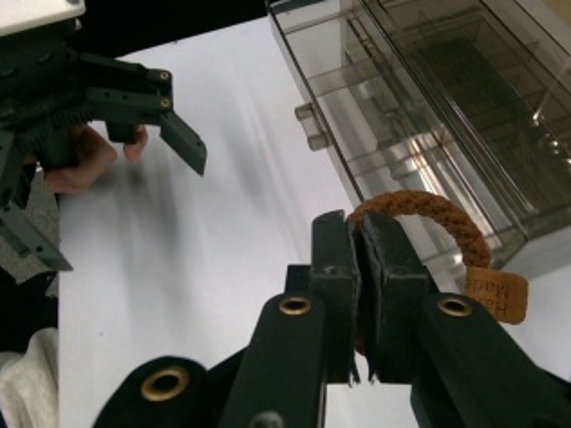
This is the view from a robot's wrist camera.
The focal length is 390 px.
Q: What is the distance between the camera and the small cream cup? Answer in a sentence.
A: There isn't a small cream cup in this view.
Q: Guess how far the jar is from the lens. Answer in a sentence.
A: This photo doesn't show any jar.
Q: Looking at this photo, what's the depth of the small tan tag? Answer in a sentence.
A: The estimated depth of the small tan tag from the camera is 8.4 centimeters.
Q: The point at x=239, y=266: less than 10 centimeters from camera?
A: No.
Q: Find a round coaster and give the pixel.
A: I can't see the round coaster here.
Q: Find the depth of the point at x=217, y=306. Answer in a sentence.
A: The point at x=217, y=306 is at a depth of 28.7 centimeters.
